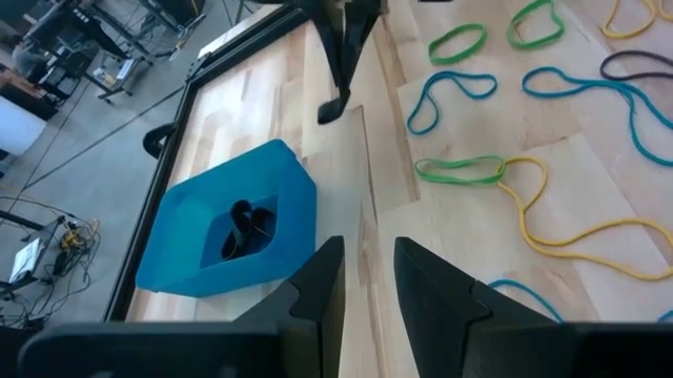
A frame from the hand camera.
range to the spot at pixel [37, 195]: 3.66 metres.
further back: the spot at pixel [79, 58] or the spot at pixel [128, 201]: The spot at pixel [79, 58].
the spot at pixel [104, 260] distance from the spot at pixel [90, 258]: 0.20 metres.
straight-line distance the spot at pixel [37, 195] to the spot at pixel [122, 124]: 1.30 metres.
the spot at pixel [122, 124] depth beyond the spot at pixel [171, 193]: 3.08 metres.
measured depth of the spot at pixel [104, 260]: 2.29 metres.
the spot at pixel [90, 258] depth (from camera): 2.40 metres.
